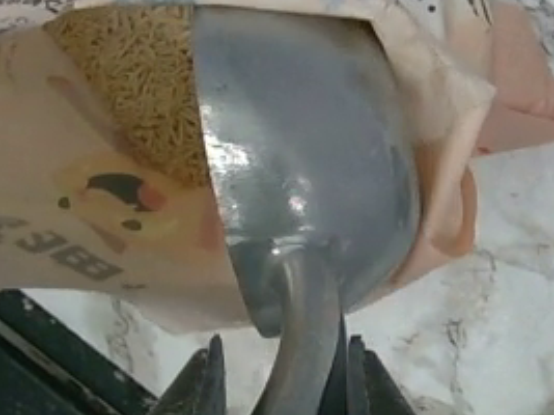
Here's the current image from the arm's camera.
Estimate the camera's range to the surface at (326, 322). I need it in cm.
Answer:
14.2 cm
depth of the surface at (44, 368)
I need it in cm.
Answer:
42.7 cm
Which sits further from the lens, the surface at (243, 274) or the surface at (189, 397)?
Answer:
the surface at (243, 274)
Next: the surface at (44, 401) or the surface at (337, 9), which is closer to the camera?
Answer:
the surface at (337, 9)
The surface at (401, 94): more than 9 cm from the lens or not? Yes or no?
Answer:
yes
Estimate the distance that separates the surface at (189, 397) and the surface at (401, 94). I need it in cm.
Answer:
8.9 cm
